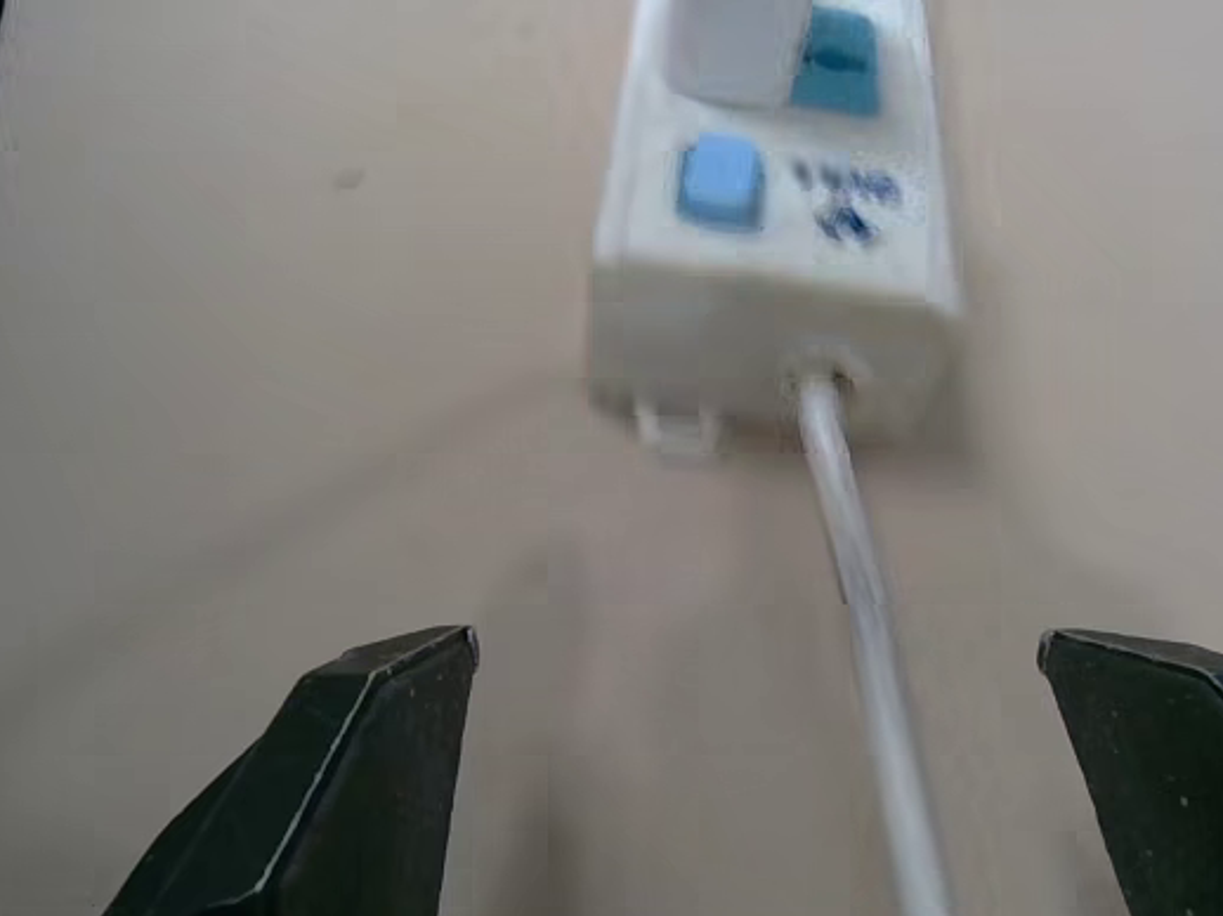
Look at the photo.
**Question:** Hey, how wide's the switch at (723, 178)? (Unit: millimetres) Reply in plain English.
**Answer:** I'd estimate 13 mm.

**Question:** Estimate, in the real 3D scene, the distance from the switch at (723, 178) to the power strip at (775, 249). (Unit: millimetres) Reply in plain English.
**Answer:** approx 14 mm

